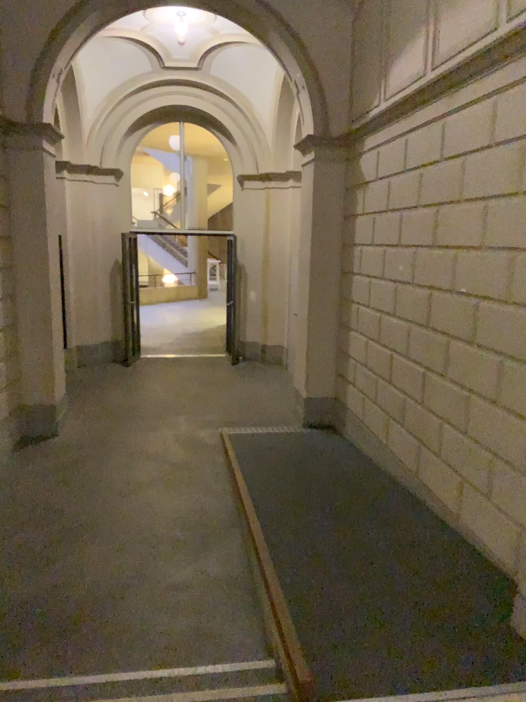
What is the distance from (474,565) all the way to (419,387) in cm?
138

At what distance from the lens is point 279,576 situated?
303 cm

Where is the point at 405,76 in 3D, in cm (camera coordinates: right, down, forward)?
(112, -207, 454)

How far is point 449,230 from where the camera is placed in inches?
149

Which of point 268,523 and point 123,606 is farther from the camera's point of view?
point 268,523

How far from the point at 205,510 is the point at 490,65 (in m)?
3.51

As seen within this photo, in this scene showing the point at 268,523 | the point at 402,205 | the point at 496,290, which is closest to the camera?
the point at 496,290

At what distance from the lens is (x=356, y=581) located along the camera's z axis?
3000 millimetres

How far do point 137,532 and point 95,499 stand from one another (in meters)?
0.64

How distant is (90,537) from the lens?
4.01m

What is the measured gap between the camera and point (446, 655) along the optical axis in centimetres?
239

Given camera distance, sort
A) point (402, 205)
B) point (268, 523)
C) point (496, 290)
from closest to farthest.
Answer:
point (496, 290)
point (268, 523)
point (402, 205)

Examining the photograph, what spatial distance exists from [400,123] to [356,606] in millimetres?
3539

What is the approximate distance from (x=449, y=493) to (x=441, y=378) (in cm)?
75

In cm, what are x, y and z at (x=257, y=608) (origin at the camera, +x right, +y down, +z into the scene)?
(-2, 148, 326)

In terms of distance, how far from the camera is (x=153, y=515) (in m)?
4.36

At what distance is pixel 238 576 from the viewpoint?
11.9 ft

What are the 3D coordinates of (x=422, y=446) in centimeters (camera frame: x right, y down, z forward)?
(115, 75, 421)

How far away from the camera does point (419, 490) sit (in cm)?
428

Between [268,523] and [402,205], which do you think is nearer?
[268,523]

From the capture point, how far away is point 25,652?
2.89 meters

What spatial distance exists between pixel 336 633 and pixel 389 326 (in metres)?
2.79
